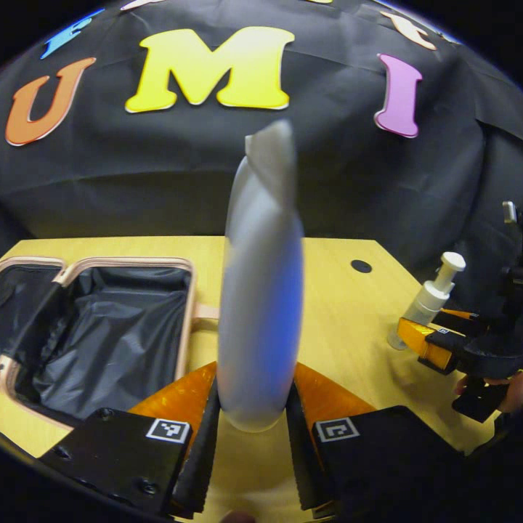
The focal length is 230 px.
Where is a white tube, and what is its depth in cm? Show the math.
Location: (261, 305)
Opposite edges: (223, 273), (303, 279)
Apparent span = √((303 - 223)² + (279 - 273)²) = 80 px
Physical span ≈ 2.7 cm
Distance = focal length · physical span / apparent span = 230 · 2.7 / 80 = 7.8 cm
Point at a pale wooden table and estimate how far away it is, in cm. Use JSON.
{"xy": [346, 319], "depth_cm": 34.8}
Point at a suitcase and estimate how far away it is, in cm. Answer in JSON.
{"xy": [85, 334], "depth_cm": 24.6}
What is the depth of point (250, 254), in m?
0.072
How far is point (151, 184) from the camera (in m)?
0.444
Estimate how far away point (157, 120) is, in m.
0.357
